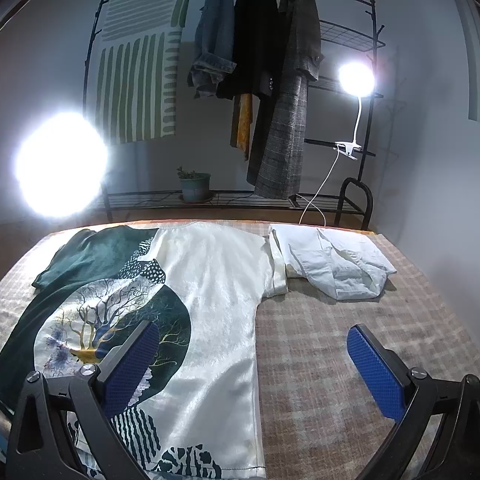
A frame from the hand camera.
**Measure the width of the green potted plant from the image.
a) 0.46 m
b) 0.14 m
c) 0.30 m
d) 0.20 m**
b

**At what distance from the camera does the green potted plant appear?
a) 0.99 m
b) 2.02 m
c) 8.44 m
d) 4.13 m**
a

